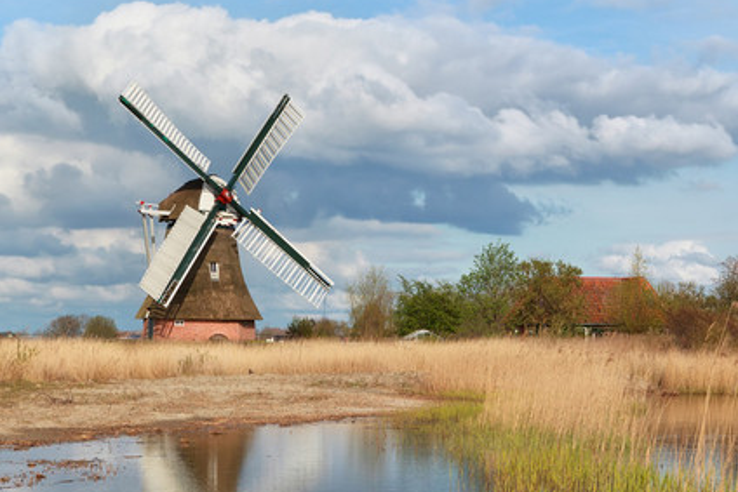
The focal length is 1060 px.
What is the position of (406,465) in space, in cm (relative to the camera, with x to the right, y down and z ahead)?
(50, 296, 1417)

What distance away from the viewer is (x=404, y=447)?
16.1m

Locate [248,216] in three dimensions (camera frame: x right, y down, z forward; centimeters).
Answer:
(-510, -123, 4501)

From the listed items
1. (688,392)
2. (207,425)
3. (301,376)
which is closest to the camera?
(207,425)

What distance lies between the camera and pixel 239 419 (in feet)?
67.5

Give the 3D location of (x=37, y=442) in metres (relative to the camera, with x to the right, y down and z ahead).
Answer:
(-5.17, 3.08, 16.56)

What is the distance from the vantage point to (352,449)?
15959 mm

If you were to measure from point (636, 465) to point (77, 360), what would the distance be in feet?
66.7

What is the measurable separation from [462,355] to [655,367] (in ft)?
16.9

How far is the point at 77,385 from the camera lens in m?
27.2

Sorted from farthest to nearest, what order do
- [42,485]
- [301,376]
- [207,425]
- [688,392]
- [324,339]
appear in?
[324,339] > [301,376] > [688,392] > [207,425] > [42,485]

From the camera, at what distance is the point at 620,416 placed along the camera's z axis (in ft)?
53.7

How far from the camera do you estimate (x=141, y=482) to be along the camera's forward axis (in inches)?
494

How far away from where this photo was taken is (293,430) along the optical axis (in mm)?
18845

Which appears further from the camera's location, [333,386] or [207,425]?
[333,386]

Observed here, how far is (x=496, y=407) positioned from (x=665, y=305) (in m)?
29.9

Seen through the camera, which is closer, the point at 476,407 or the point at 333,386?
the point at 476,407

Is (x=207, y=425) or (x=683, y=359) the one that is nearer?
(x=207, y=425)

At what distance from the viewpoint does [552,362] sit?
2265 cm

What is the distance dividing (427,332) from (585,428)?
31183 millimetres

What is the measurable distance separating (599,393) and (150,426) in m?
8.07

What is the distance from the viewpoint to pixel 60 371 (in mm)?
27936

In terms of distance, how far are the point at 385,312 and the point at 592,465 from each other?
157ft
